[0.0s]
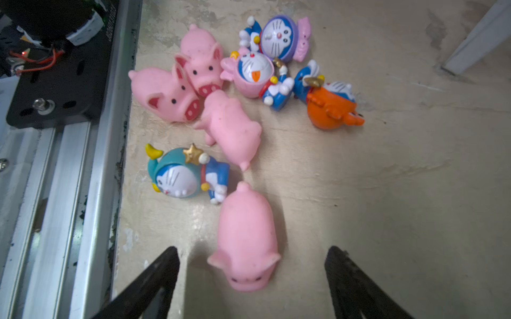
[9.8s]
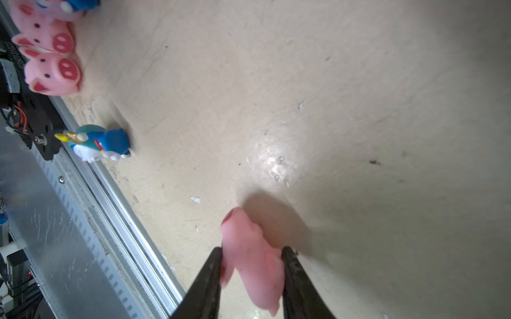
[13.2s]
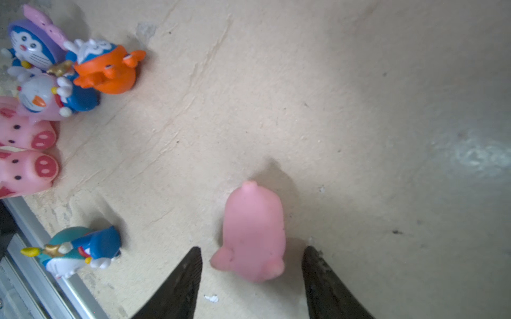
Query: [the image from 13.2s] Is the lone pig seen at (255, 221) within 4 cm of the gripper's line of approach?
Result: yes
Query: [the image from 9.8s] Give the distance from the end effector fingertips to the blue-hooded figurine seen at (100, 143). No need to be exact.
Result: 14 cm
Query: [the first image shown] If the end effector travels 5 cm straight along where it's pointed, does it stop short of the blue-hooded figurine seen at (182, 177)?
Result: no
